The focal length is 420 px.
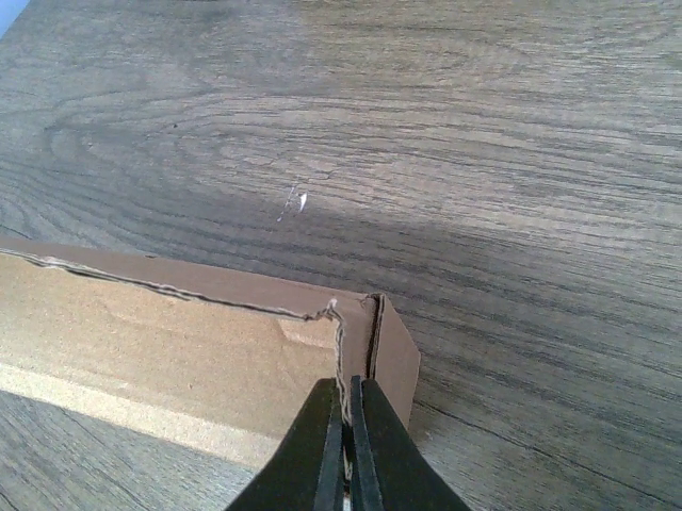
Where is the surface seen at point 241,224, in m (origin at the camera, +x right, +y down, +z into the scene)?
(-0.061, -0.019, 0.258)

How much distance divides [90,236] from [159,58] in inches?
6.94

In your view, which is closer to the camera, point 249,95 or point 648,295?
point 648,295

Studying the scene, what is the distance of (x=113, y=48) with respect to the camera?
402 millimetres

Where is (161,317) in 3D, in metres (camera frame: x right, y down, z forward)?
(-0.052, 0.018, 0.122)

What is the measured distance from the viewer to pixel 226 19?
0.355 meters

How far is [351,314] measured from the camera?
0.100 metres

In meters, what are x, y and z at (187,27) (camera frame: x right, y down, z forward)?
(-0.137, -0.207, 0.372)

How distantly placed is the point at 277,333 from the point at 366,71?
0.718 ft

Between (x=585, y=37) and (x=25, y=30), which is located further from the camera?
(x=25, y=30)

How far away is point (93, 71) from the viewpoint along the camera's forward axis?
39.6 cm

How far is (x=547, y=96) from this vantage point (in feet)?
0.730

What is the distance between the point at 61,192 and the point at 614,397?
1.283ft

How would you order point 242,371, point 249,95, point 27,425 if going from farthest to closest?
point 249,95
point 27,425
point 242,371

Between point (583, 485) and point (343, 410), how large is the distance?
128 mm

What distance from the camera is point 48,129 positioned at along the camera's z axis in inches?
15.01

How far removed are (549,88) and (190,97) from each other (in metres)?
0.257

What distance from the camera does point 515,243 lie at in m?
0.197

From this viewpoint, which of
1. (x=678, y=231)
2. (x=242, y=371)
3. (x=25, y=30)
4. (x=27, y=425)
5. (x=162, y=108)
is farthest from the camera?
(x=25, y=30)

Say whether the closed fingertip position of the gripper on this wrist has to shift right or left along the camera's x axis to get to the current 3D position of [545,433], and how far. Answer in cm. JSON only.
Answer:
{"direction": "right", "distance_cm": 8.0}

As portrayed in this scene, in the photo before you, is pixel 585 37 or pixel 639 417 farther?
pixel 585 37

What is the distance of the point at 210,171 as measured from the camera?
28.6 cm

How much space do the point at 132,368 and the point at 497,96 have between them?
224 mm

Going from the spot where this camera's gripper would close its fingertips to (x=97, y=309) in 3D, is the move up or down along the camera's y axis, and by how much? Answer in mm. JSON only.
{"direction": "up", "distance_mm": 18}

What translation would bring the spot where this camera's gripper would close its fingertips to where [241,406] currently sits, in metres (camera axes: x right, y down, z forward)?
(-0.027, 0.005, 0.014)

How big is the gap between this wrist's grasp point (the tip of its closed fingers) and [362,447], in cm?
2.8

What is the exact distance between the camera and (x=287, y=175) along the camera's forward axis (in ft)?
0.857
